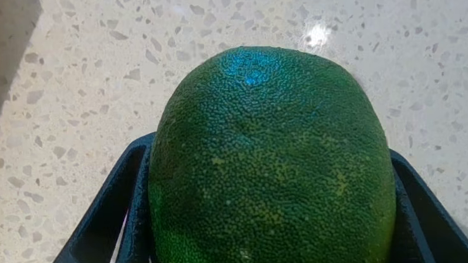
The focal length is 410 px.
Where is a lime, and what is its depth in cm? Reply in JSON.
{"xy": [268, 209], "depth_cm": 7.8}
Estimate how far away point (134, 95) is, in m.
0.150
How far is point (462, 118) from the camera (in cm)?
17.1
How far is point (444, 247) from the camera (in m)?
0.090
